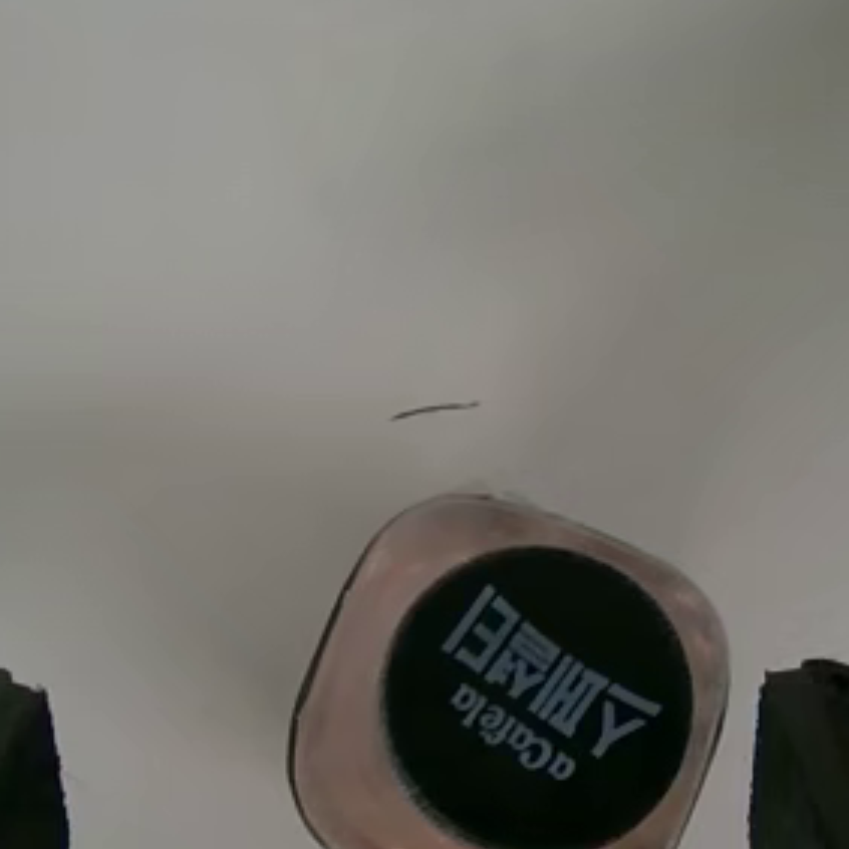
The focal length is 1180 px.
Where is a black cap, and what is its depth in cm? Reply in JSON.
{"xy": [537, 693], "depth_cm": 14.9}
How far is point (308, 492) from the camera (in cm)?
31.3
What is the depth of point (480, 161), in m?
0.33
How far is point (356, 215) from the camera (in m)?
0.32
